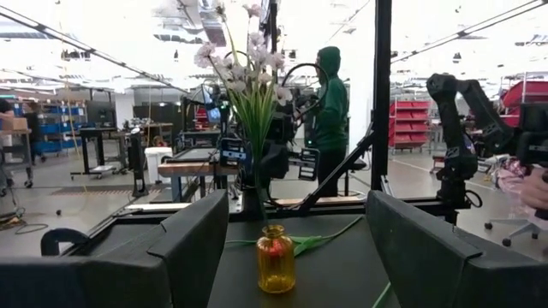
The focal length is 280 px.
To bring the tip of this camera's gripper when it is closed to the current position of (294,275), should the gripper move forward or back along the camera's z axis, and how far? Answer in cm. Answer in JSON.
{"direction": "forward", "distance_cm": 34.3}

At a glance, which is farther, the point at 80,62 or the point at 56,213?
the point at 80,62

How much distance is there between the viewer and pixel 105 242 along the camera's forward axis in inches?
25.04

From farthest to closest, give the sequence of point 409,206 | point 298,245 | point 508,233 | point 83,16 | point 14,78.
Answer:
point 14,78
point 83,16
point 508,233
point 298,245
point 409,206

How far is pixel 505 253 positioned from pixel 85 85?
20.490 feet

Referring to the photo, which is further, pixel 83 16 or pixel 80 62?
pixel 80 62

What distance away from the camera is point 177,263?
0.061 m

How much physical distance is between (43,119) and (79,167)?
1.032m

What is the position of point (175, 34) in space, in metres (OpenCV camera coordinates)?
(-1.774, -2.169, 4.903)

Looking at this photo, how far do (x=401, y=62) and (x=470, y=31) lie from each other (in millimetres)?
1102

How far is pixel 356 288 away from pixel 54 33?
5.345 meters

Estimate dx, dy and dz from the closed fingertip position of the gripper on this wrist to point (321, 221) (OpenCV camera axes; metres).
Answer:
(0.111, 0.152, 0.624)

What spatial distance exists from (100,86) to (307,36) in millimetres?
3910

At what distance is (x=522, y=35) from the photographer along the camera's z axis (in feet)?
15.196

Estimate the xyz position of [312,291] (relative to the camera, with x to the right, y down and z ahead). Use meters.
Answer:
(0.058, 0.217, 0.444)

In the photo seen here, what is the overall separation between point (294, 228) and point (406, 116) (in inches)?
211.81

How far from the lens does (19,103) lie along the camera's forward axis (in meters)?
4.645

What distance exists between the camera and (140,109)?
5.184 metres

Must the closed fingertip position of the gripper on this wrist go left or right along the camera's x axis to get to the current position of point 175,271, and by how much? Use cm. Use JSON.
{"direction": "left", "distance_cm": 3.2}

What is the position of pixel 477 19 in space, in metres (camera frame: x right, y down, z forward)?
(3.112, -2.122, 4.237)

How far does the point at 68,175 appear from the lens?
5058 mm

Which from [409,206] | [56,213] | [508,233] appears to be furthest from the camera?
[56,213]

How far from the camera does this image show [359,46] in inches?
174.20

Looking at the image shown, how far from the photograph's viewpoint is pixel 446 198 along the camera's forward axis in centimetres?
83.6

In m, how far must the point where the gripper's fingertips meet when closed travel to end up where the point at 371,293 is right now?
0.406

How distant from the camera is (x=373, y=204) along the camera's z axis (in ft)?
0.329

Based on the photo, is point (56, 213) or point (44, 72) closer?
point (56, 213)
